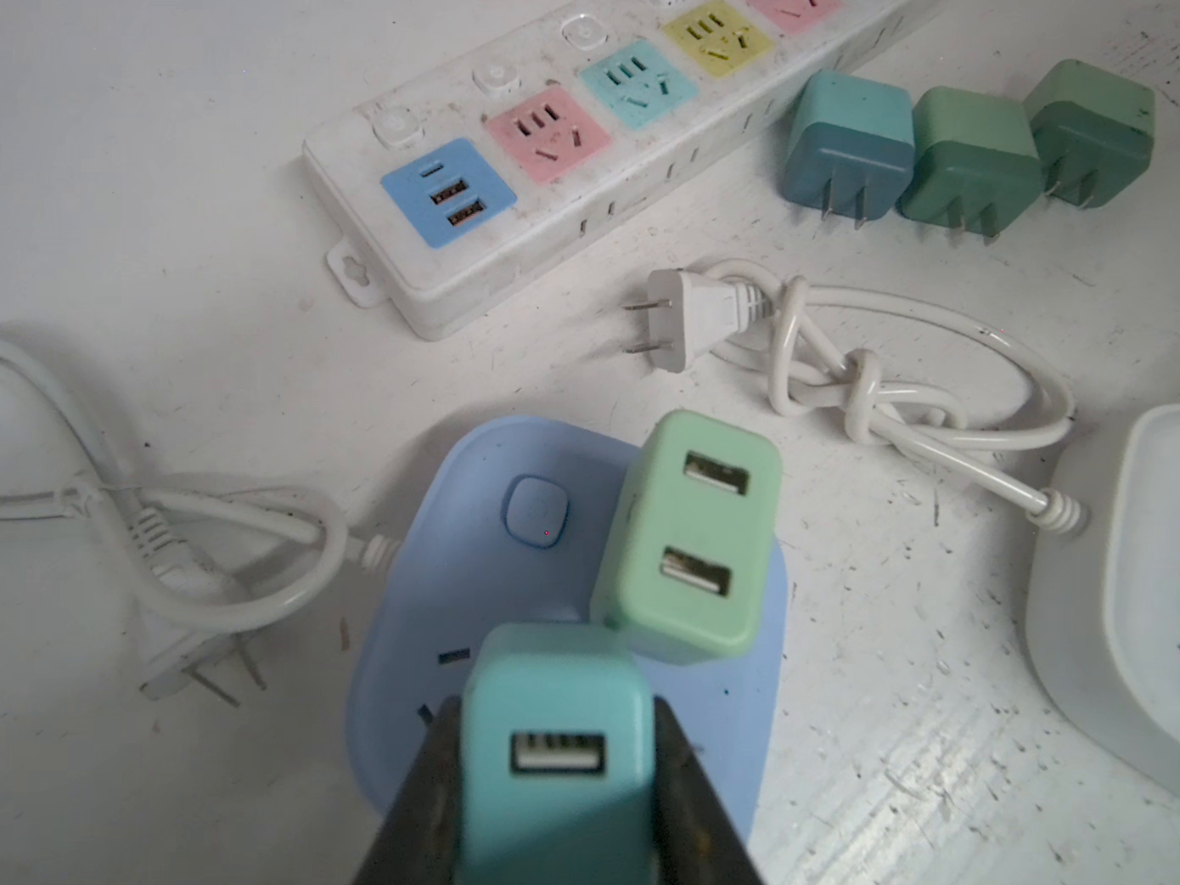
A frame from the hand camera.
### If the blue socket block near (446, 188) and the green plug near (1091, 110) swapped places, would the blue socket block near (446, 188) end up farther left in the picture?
No

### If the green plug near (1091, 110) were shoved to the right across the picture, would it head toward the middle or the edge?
The edge

